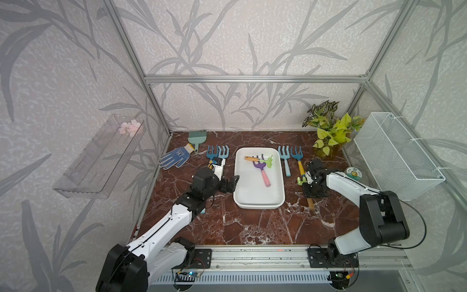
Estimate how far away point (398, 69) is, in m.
0.796
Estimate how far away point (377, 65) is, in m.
0.892
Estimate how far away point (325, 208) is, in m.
0.894
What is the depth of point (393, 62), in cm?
82.4
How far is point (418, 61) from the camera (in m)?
0.705
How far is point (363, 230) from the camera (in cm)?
48.3
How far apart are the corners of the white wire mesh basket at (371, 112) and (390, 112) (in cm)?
9.3
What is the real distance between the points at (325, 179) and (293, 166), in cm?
39.3
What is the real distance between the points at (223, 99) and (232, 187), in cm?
58.4
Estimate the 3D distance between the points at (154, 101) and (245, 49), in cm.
59.5
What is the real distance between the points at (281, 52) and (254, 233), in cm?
87.1
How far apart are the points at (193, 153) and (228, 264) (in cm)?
63.3
